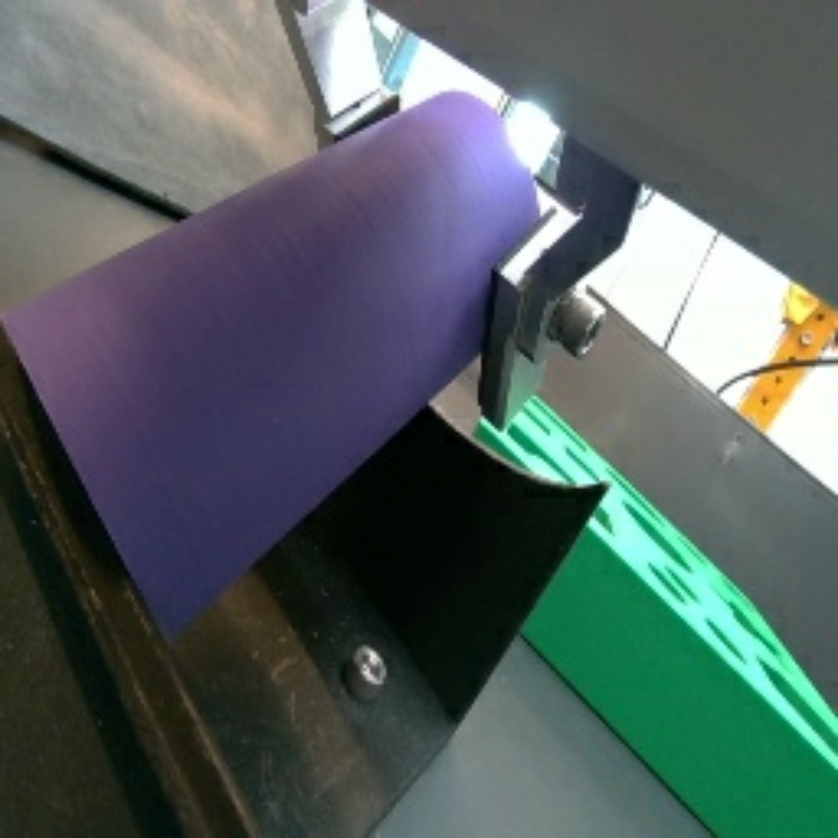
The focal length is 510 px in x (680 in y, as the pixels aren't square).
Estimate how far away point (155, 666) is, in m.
0.066
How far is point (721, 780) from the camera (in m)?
0.213
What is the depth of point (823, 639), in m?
0.442
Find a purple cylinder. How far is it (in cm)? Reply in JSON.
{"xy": [211, 381], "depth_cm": 8.6}
